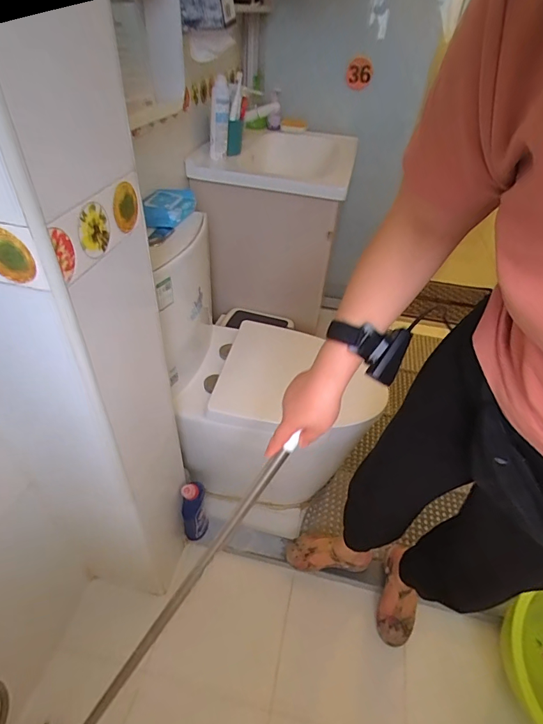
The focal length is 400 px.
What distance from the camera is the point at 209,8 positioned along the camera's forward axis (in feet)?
2.200

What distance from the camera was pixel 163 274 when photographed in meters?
0.824

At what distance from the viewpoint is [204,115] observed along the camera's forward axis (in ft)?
3.659

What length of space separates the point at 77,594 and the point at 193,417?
21.75 inches

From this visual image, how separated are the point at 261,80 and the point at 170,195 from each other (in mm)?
492

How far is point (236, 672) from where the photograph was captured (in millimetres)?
1005

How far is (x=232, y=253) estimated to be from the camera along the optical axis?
49.26 inches

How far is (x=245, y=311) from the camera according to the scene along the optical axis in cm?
151.5

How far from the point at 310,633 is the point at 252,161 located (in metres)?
1.433

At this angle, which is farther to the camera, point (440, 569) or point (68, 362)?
point (440, 569)

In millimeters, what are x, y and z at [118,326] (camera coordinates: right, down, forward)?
(-411, -95, 1062)

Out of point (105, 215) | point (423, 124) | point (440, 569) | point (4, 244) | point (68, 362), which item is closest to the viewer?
point (423, 124)

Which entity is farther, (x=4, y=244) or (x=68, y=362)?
(x=68, y=362)

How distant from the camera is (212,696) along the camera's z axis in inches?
38.16

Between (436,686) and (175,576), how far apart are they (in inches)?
29.11

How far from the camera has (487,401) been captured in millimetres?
463

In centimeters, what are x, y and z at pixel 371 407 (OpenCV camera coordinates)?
(25.3, 11.6, 100.1)

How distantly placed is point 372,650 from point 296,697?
9.19 inches

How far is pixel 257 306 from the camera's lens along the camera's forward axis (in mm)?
1522

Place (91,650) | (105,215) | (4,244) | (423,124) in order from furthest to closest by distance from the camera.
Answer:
(91,650), (105,215), (4,244), (423,124)

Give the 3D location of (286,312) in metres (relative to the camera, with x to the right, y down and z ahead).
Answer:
(0.060, -0.199, 1.592)

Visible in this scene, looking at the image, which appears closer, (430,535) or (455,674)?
(430,535)

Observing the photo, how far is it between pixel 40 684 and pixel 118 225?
3.375ft
